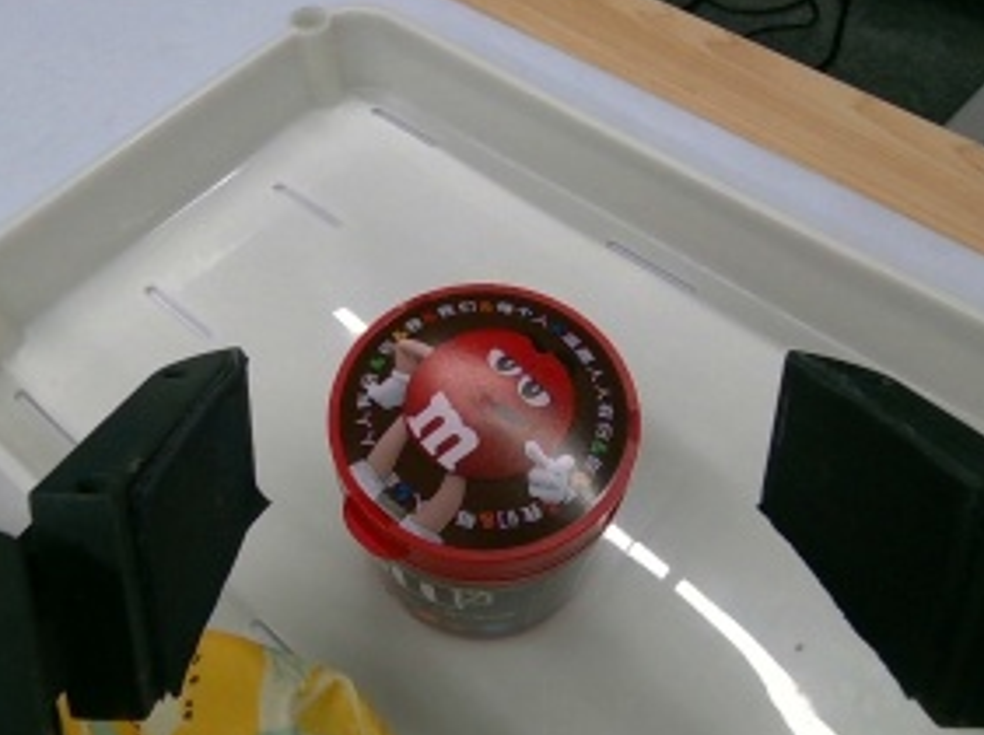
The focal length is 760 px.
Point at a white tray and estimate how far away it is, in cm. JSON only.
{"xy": [365, 176], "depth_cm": 29.5}
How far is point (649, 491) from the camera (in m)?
0.224
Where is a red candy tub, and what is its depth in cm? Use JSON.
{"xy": [484, 418], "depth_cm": 15.3}
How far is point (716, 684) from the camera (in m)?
0.196
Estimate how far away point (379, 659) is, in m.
0.203
